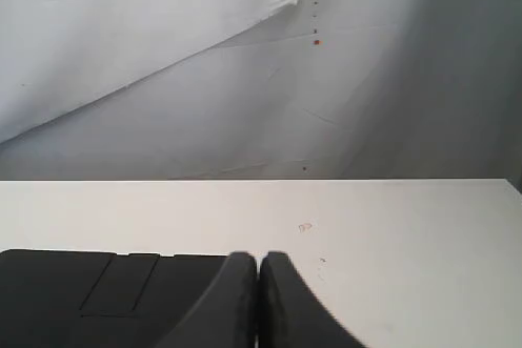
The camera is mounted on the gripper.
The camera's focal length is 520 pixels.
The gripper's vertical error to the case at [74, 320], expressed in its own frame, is 148 mm down.
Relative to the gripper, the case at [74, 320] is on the left.
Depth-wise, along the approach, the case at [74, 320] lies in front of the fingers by 201 mm.
